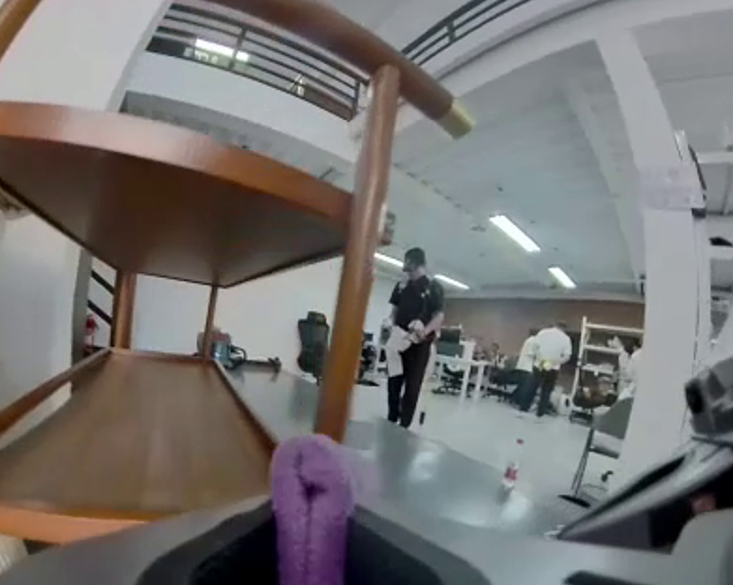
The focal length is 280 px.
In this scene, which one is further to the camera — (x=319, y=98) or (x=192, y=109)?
(x=319, y=98)

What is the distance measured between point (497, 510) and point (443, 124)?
1224 millimetres

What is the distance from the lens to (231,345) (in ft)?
9.67

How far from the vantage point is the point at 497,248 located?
5117 mm

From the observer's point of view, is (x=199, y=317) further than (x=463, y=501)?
Yes

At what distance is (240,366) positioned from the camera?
10.149 ft

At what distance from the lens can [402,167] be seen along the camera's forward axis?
131.19 inches

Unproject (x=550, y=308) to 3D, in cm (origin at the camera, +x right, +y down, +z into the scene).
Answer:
(405.9, 19.1, 601.9)

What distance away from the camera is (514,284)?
21.465 ft

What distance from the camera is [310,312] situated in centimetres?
378.5

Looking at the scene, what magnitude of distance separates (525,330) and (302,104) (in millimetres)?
6011

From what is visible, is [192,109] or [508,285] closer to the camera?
[192,109]

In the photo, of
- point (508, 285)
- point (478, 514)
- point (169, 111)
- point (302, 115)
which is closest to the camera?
point (478, 514)

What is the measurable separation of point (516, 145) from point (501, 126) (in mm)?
297

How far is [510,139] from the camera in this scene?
2.55 meters

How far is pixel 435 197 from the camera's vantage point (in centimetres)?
374.1

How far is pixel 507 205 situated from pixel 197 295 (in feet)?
13.20

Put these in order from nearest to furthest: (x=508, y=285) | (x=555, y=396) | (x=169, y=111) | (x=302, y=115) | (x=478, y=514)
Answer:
(x=478, y=514), (x=169, y=111), (x=302, y=115), (x=555, y=396), (x=508, y=285)

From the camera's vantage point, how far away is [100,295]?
2274 millimetres

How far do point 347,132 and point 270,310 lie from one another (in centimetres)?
224.0

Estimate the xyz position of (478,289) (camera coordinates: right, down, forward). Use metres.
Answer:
(2.712, -0.126, 6.949)

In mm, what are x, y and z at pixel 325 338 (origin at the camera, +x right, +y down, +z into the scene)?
(-546, 611, 3756)

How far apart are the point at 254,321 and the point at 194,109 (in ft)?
7.81
